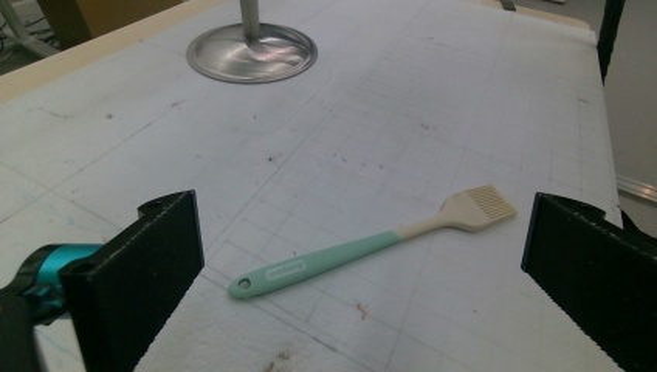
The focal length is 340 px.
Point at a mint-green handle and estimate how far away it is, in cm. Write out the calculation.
Pixel: (293, 270)
Edges: (230, 291), (398, 235)
Apparent span = √((398 − 230)² + (291 − 235)²) = 177 px
Actual span ≈ 11.0 cm
Distance = focal length × actual span ÷ apparent span = 340 × 11.0 ÷ 177 = 21.1 cm
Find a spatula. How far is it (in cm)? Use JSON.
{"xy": [474, 208], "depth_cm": 24.4}
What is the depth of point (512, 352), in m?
0.180
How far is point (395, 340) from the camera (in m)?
0.181
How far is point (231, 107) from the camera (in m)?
0.315
